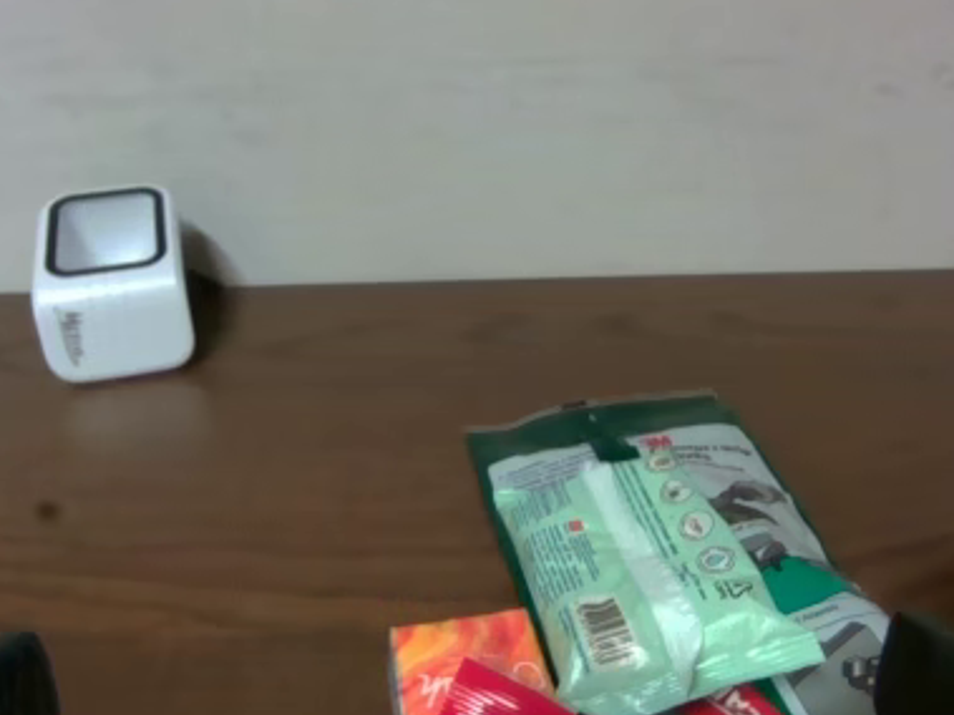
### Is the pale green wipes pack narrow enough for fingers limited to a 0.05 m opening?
No.

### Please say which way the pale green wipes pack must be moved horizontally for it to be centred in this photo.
left

